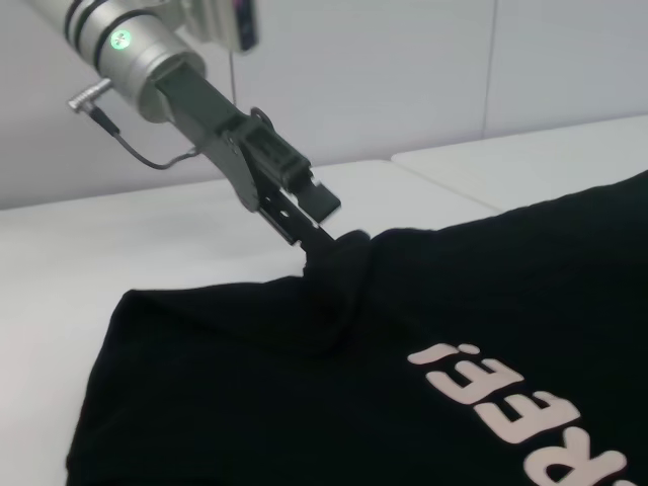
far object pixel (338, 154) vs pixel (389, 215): pixel (338, 154)
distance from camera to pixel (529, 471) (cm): 30.9
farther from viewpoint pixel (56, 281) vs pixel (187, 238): pixel (187, 238)
